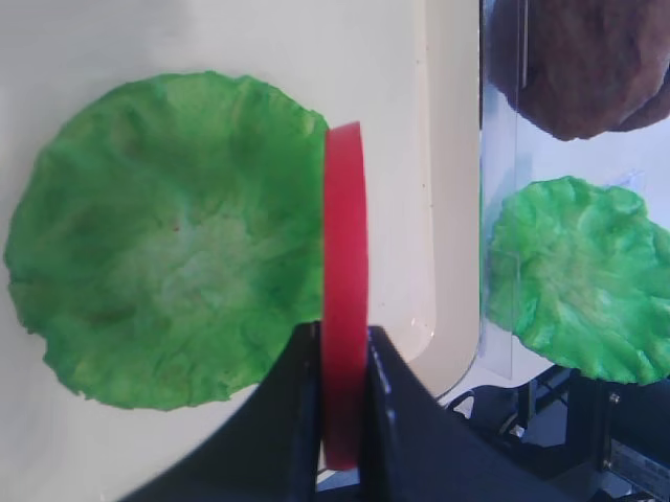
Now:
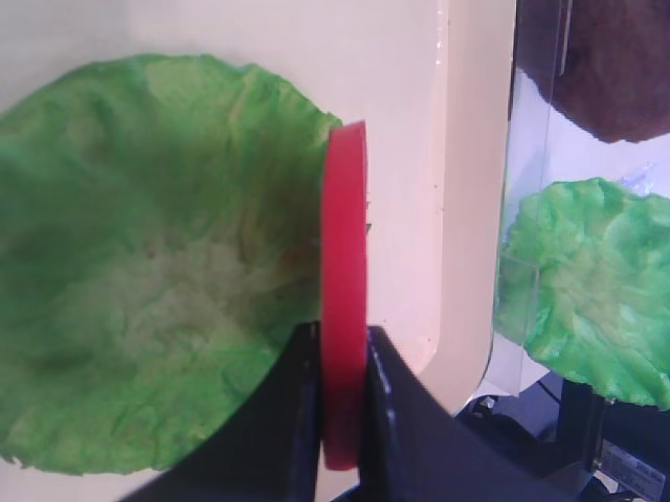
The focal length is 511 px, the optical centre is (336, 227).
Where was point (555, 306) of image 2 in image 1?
[541, 296]
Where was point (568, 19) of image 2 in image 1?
[526, 39]
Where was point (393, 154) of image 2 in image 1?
[383, 156]
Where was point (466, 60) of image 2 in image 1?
[442, 76]
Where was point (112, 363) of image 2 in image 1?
[154, 314]
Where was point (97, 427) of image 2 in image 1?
[142, 367]
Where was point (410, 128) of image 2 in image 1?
[397, 134]
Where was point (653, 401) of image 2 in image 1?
[634, 377]
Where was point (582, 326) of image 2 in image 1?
[566, 312]
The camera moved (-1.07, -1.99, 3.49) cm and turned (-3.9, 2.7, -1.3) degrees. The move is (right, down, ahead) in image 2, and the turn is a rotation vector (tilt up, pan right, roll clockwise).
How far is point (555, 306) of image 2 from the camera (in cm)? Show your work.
Match in image 1: (541, 296)
Lens distortion: small
Without the rotation = (541, 296) rotated by (3.9, -2.7, 1.3) degrees = (511, 264)
Disparity in x = 511 − 555 = -44 px
Pixels from centre = 511 − 336 = 175 px
Depth = (focal length × move right − pixels from centre × move ahead) / disparity = (511 × (-1.07) − 175 × 3.49) / (-44) = (-546.77 − 610.75) / (-44) = -1157.52 / (-44) = 26.3 cm
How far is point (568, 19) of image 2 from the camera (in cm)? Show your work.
Match in image 1: (526, 39)
Lens distortion: small
Without the rotation = (526, 39) rotated by (3.9, -2.7, 1.3) degrees = (508, 6)
Disparity in x = 508 − 568 = -60 px
Pixels from centre = 508 − 336 = 172 px
Depth = (focal length × move right − pixels from centre × move ahead) / disparity = (511 × (-1.07) − 172 × 3.49) / (-60) = (-546.77 − 600.28) / (-60) = -1147.05 / (-60) = 19.1 cm
